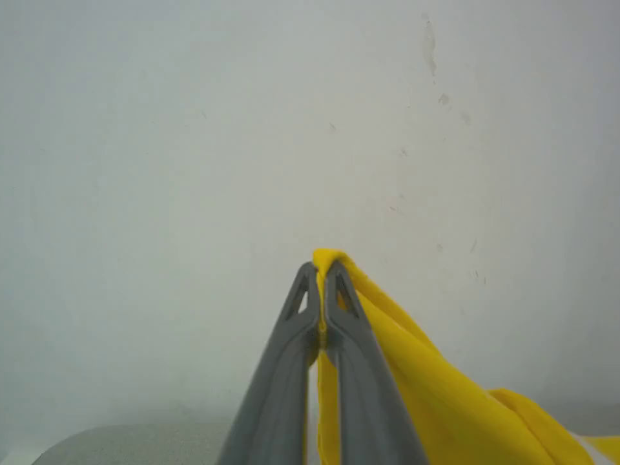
the point at (332, 35) range from camera (mm): 482
the point at (318, 112) observed depth (mm): 504
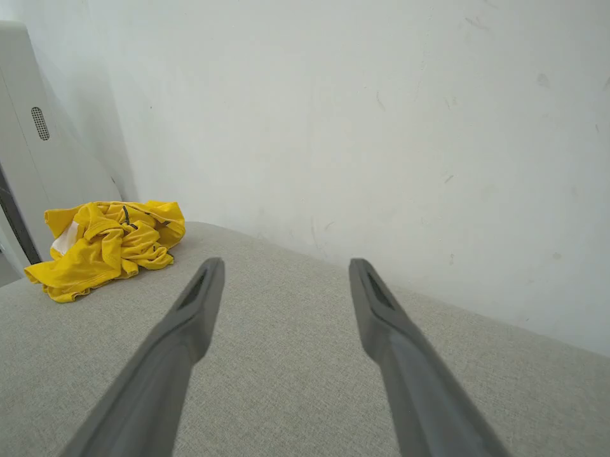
the garment at (106, 244) range from camera (mm): 401
the point at (494, 311) observed depth (mm): 503
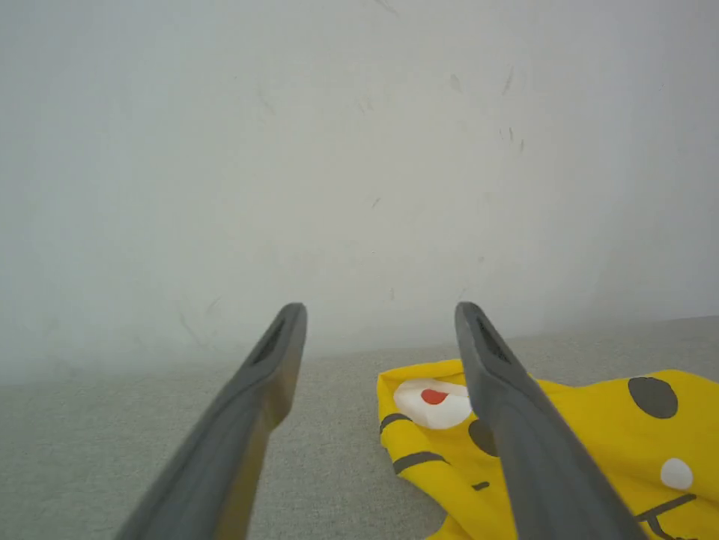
the point at (693, 97) range from camera (mm): 442
the point at (354, 365) observed depth (mm): 363
